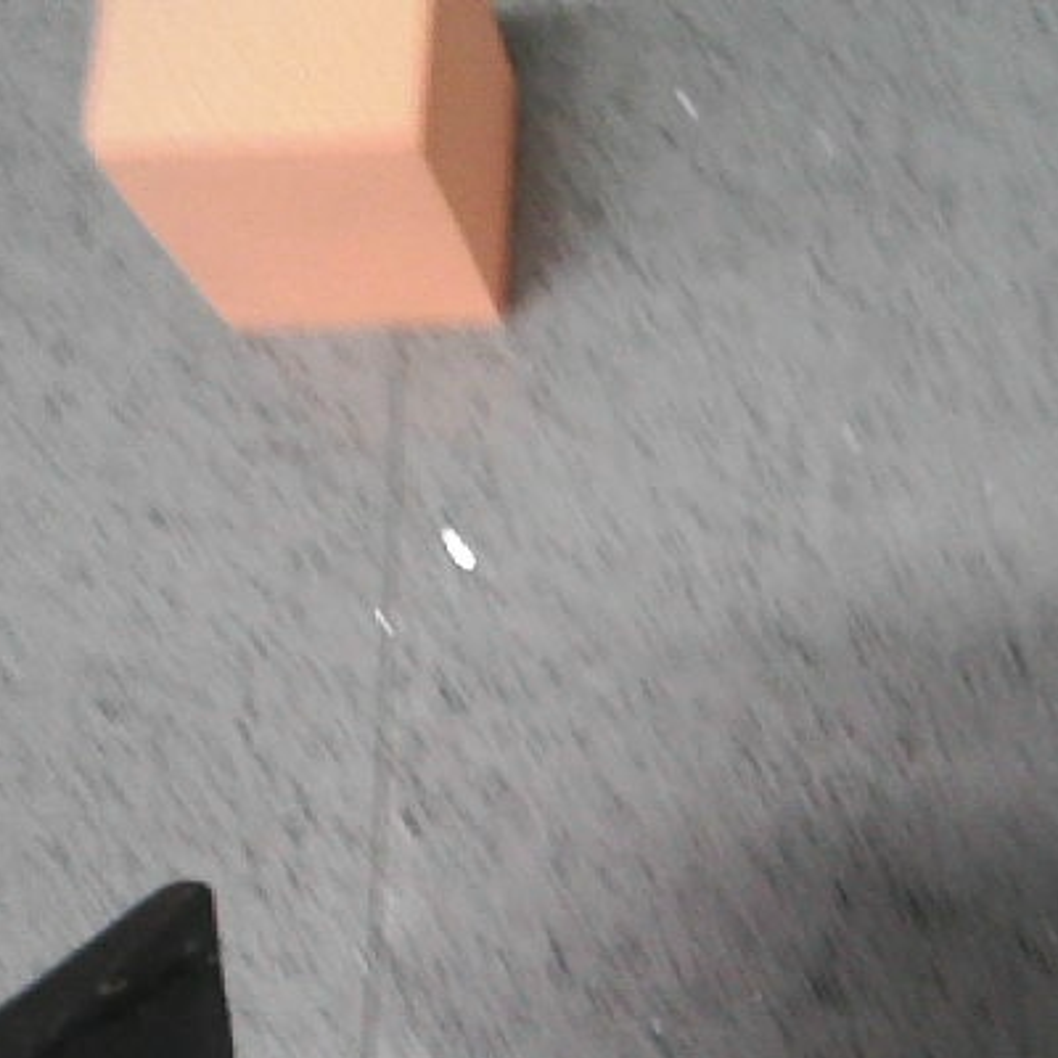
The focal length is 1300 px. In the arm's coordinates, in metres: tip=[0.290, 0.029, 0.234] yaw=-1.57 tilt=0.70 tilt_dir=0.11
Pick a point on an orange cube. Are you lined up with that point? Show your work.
Orange cube: at (313, 152)
Where the gripper would land if lowered straight down: (742, 1013)
Offset right in the image ~ -0.066 m
Offset up in the image ~ 0.143 m
Image right, in the arm's axes = (cos(yaw), sin(yaw)) = (cos(-1.57), sin(-1.57)) = (0.001, -1.000)
Image up, in the arm's axes = (-sin(yaw), cos(yaw)) = (1.000, 0.001)
Move = offset right * image right + offset up * image up = -0.066 * (0.001, -1.000) + 0.143 * (1.000, 0.001) = (0.143, 0.066) m
Goal = tip + move = (0.290, 0.029) + (0.143, 0.066) = (0.433, 0.095) m
Distance to move = sqrt(0.143**2 + 0.066**2) = 0.157 m
Lined up (within 0.02 m)? 0.157 >= 0.02, so no
